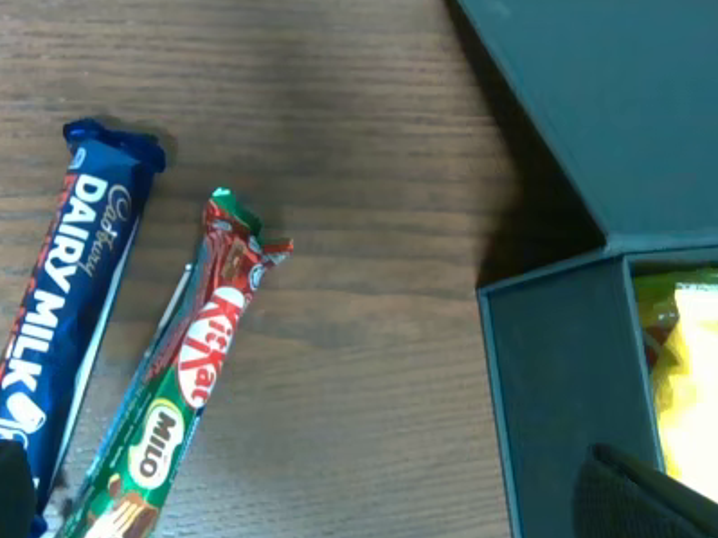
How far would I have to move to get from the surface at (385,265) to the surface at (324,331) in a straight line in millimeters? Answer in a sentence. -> From the surface at (385,265) to the surface at (324,331) it is 38 millimetres.
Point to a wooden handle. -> I don't see any wooden handle in this image.
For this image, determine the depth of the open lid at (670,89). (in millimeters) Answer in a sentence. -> The distance from the camera to the open lid at (670,89) is 234 millimetres.
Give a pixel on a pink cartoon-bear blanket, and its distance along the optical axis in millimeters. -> This image doesn't seem to have a pink cartoon-bear blanket in it.
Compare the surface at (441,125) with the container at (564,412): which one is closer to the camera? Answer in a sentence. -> Between the container at (564,412) and the surface at (441,125), the nearer to the camera turns out to be the container at (564,412).
